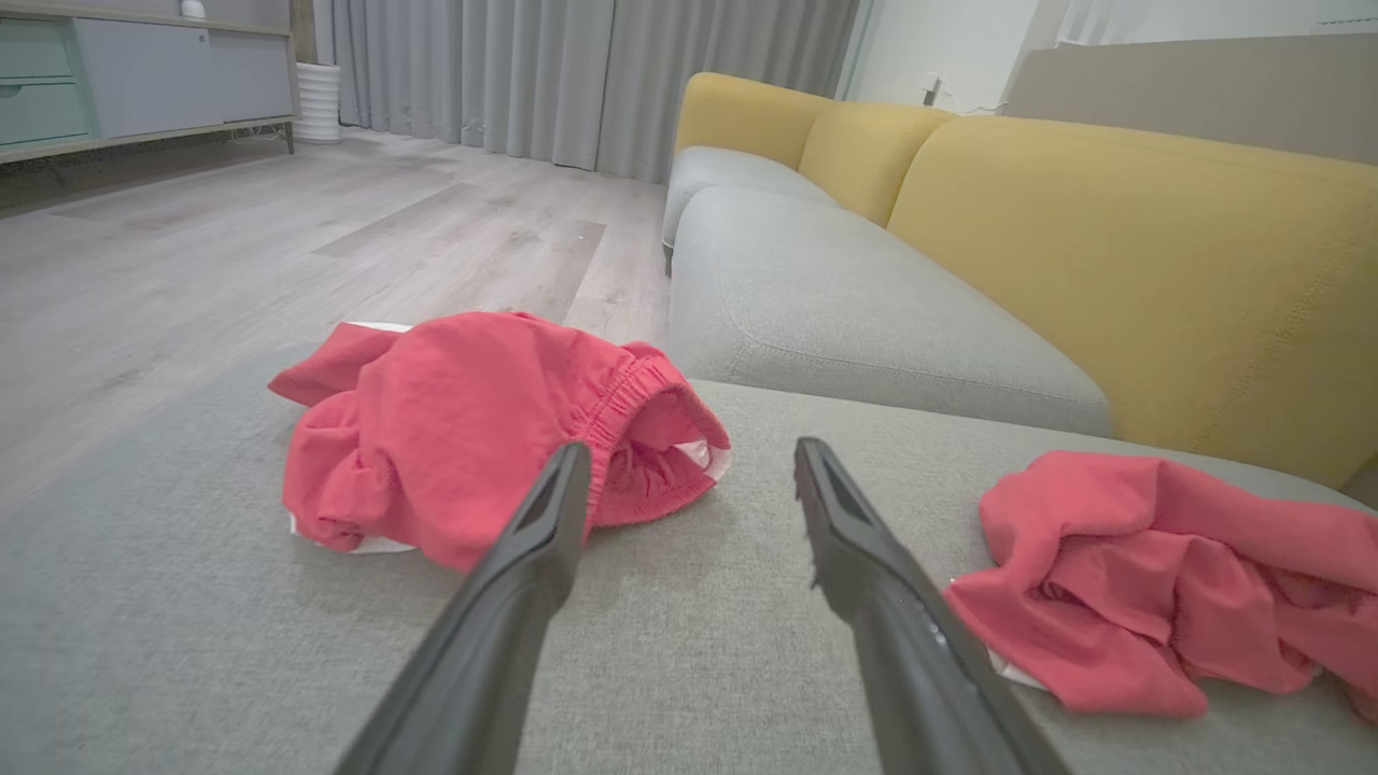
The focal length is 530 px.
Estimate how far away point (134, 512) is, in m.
0.222
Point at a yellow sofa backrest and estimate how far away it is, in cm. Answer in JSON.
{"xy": [1129, 258], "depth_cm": 75.3}
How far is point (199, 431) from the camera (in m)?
0.278
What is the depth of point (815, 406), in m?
0.419
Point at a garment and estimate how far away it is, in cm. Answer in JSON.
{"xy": [1163, 569], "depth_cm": 21.4}
